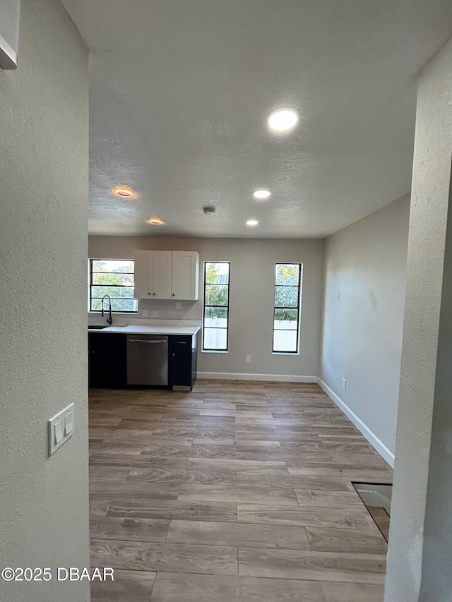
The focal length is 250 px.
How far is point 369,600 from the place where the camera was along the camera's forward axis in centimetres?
127

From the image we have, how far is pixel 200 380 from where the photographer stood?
4363 millimetres

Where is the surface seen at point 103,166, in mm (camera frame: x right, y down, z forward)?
(-881, -965, 1789)

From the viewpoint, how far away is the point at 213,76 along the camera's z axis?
989 mm

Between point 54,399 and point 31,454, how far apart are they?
149 mm

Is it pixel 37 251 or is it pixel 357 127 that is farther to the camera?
pixel 357 127

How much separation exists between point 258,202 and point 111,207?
5.33 feet

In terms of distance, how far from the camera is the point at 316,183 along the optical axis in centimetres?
199

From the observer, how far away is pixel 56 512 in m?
0.80

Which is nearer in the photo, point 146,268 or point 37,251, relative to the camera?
point 37,251

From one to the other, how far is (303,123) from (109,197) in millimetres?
1937

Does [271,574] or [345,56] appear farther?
[271,574]

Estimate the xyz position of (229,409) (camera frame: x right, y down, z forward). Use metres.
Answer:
(0.05, 1.44, 3.30)

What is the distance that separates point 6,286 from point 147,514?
186 cm

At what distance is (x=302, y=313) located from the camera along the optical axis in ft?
14.2

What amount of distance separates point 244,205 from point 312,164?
3.13 ft

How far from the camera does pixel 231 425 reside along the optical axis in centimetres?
289

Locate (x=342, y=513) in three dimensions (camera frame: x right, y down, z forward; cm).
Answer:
(83, 150, 176)

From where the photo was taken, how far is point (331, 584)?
133 centimetres

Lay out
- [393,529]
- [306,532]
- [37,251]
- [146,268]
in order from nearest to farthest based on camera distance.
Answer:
[37,251] → [393,529] → [306,532] → [146,268]

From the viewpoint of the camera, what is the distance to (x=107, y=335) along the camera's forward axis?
12.4 feet

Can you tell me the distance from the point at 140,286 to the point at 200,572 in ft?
11.3

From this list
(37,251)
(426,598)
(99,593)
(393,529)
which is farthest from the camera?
(99,593)
